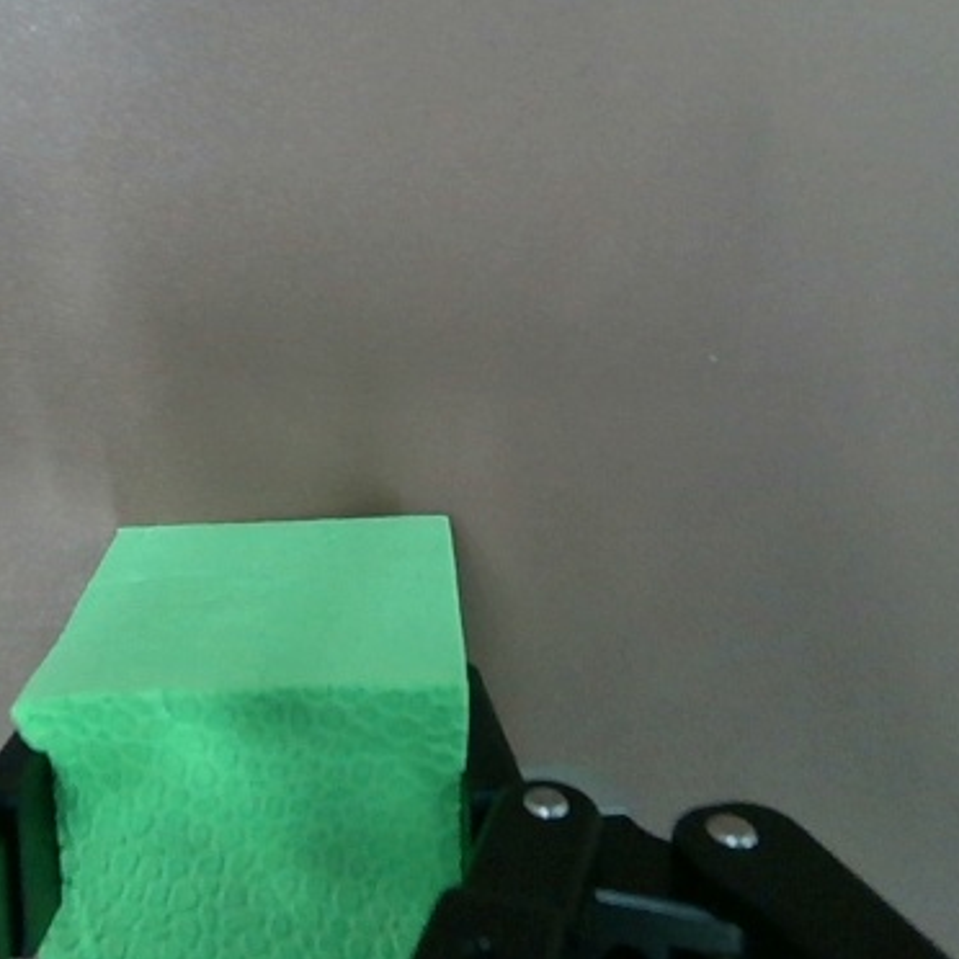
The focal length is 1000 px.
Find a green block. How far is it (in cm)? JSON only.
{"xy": [243, 705], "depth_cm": 12.8}
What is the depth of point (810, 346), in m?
0.180
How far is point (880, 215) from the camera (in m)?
0.176
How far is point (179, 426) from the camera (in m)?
0.177
